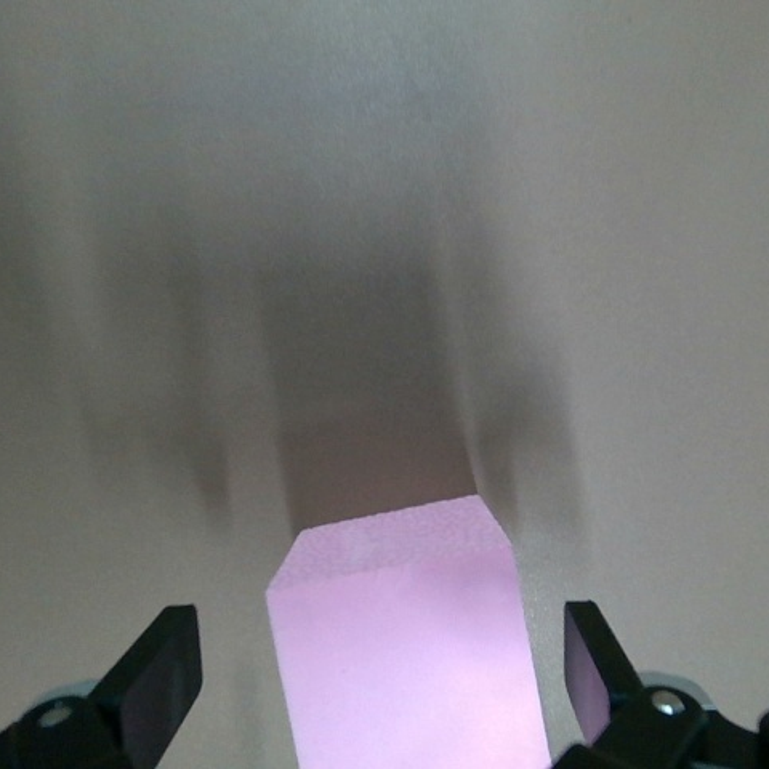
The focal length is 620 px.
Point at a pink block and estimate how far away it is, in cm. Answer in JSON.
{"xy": [398, 641], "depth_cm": 14.5}
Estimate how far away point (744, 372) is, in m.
0.21
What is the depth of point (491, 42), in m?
0.21
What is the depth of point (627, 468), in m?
0.21
